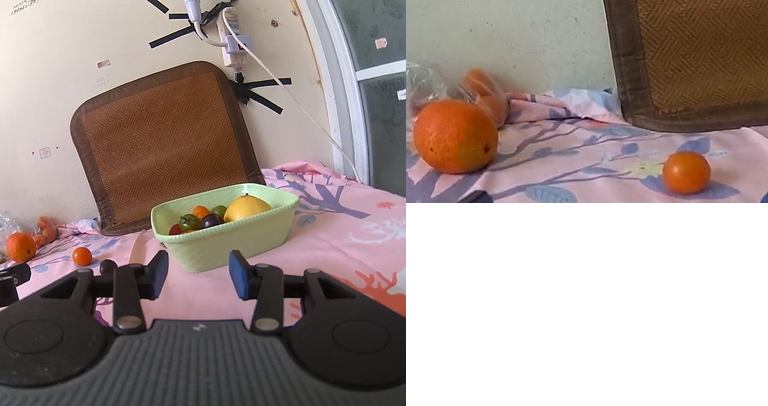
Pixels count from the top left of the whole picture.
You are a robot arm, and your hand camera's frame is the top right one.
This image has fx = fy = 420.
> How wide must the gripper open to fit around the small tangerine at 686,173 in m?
0.035 m.
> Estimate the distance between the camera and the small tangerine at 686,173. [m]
0.279 m.
